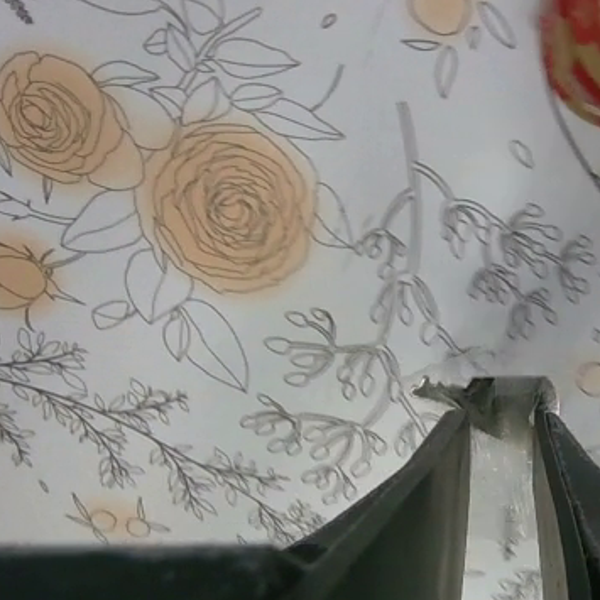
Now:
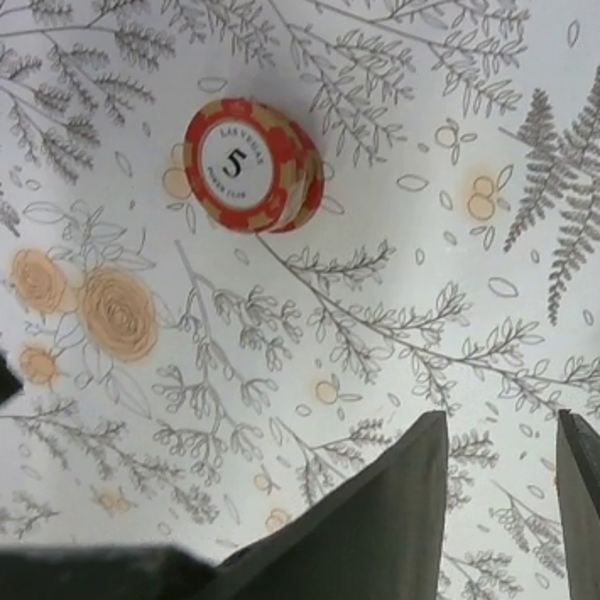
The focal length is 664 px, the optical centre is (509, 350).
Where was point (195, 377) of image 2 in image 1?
[361, 334]
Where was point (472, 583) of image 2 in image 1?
out of view
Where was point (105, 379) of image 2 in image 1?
[166, 317]
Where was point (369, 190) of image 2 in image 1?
out of view
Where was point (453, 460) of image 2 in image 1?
out of view
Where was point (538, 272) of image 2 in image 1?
out of view
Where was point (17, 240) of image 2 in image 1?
[23, 31]
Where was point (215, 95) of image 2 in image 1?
out of view
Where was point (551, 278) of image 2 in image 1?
out of view
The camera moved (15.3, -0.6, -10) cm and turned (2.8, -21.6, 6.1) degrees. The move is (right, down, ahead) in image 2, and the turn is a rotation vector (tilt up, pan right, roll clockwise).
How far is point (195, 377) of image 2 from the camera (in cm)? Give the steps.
Match in image 1: (361, 334)
Lens distortion: small
Without the rotation = (361, 334) rotated by (-2.8, 21.6, -6.1) degrees = (615, 369)
Disparity in x = 615 − 195 = 420 px
Pixels from centre = 615 − 509 = 106 px
Depth = (focal length × move right − pixels from centre × move ahead) ÷ disparity = (664 × 15.3 − 106 × (-10)) ÷ 420 = (10159.2 − (-1060)) ÷ 420 = 11219.2 ÷ 420 = 26.7 cm
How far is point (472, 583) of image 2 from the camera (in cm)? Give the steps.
Match in image 1: out of view, so can't triangulate
Depth by eye ≈ 25.6 cm
